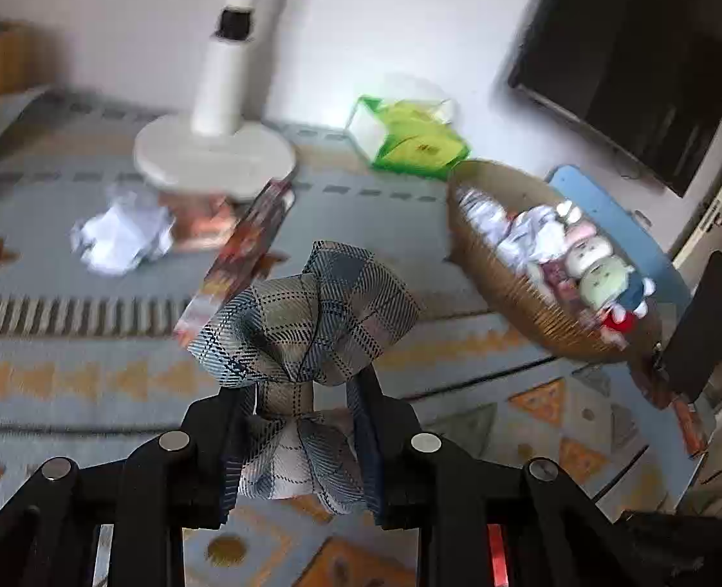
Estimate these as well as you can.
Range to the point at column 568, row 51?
0.389 meters

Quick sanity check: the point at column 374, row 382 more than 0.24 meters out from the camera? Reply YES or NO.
NO

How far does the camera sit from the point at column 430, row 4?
0.386 meters

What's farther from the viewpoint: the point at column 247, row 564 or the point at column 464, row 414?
the point at column 464, row 414

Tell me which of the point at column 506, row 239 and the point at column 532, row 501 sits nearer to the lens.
the point at column 532, row 501

